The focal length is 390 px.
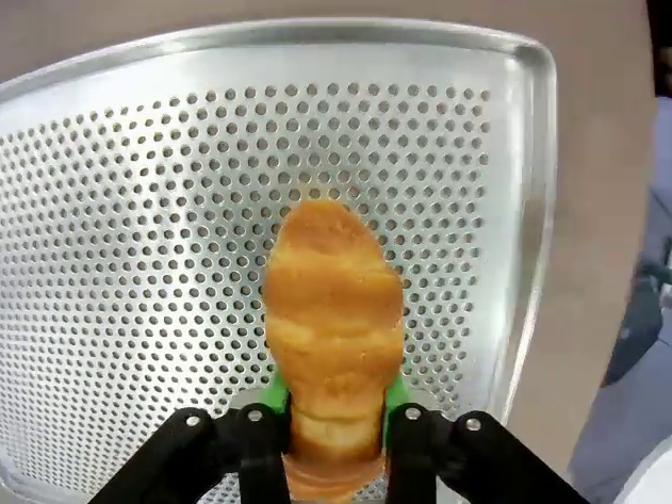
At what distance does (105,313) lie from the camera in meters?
0.169

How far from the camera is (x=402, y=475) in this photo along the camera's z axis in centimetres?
7.6

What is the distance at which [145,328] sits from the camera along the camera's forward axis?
0.173 meters

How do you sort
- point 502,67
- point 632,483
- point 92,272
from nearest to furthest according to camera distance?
point 502,67
point 92,272
point 632,483

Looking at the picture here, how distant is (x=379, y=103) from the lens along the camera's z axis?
0.484ft

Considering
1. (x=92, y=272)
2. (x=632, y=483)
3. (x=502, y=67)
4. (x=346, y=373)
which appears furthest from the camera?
(x=632, y=483)

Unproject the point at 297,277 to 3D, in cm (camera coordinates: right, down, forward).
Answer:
(-1.1, 0.7, 11.2)

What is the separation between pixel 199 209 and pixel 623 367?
106.8 centimetres

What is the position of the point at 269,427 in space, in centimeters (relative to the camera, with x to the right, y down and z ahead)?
(-1.7, 4.6, 9.4)

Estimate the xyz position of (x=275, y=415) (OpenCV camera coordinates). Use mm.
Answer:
(-18, 47, 104)

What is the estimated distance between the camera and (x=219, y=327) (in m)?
0.174

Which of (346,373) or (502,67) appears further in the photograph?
(502,67)

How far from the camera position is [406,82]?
0.144 meters

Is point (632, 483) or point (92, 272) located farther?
point (632, 483)

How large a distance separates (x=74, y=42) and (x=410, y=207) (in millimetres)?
173

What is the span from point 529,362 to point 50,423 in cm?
30.6

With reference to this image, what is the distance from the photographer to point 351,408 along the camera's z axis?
0.108 meters

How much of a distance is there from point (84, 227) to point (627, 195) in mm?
278

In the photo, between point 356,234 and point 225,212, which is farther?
point 225,212

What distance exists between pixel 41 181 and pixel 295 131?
12.7 centimetres

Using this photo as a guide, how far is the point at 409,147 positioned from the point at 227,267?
0.093 m

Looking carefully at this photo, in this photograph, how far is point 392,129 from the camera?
15.2cm

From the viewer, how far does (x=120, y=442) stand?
0.196 metres
